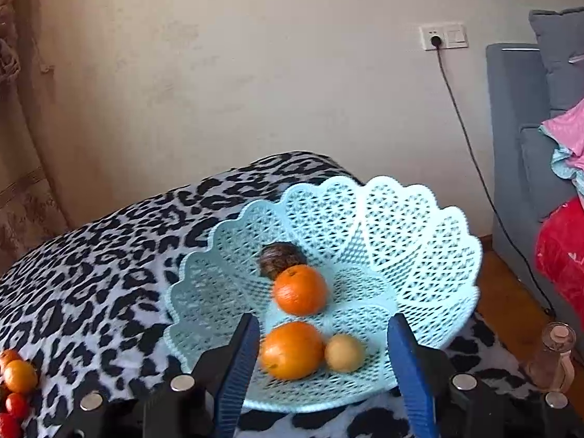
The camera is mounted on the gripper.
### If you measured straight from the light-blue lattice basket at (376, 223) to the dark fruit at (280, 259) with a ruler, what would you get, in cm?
9.2 cm

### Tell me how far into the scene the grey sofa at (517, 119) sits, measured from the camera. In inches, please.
35.6 in

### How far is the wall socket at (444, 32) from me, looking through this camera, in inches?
34.4 in

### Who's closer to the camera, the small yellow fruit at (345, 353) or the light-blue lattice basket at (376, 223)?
the small yellow fruit

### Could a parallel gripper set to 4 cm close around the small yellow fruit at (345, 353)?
yep

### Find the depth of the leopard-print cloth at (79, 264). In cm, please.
40.0 cm

